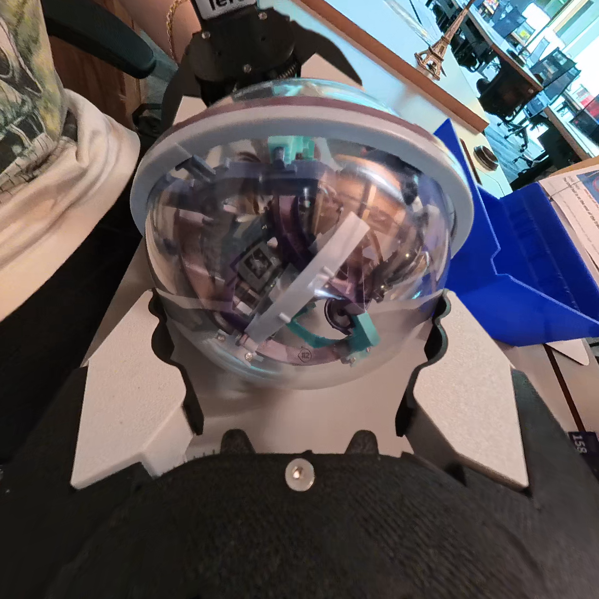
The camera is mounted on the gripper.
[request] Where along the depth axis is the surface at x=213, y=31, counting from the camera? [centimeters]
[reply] About 17.1 centimeters from the camera.
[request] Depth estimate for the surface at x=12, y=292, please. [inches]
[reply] 8.0 inches.
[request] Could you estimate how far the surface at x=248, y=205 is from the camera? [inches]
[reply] 3.4 inches from the camera.
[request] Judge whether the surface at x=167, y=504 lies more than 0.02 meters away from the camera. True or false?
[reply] True.
